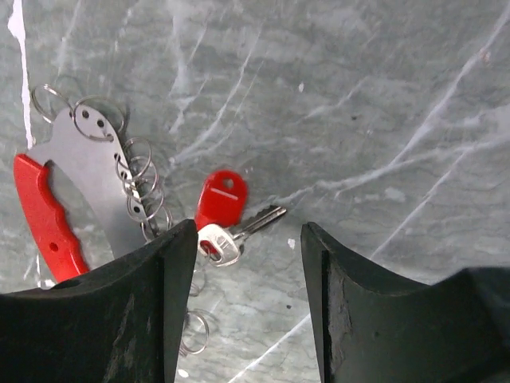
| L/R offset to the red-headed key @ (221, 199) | Left by 1.6 centimeters. |
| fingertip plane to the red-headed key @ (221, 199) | 1.4 centimeters. |
